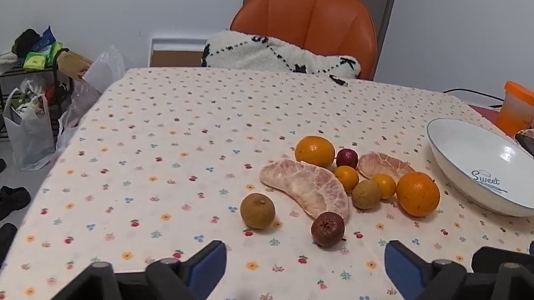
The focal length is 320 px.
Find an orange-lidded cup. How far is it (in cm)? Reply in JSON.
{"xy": [518, 113], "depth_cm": 54.1}
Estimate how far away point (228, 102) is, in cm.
41.9
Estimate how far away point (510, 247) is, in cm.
27.1
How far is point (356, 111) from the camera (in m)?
0.478
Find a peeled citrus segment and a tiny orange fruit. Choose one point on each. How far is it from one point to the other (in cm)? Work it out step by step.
Peeled citrus segment: at (313, 187), depth ≈ 27.1 cm
Tiny orange fruit: at (417, 189), depth ≈ 27.3 cm
Offset in the image plane ≈ 9.4 cm
Depth offset = 27.3 - 27.1 = 0.2 cm
Straight-line distance = √(offset in the image plane² + depth offset²) = √(9.4² + 0.2²) = 9.4 cm
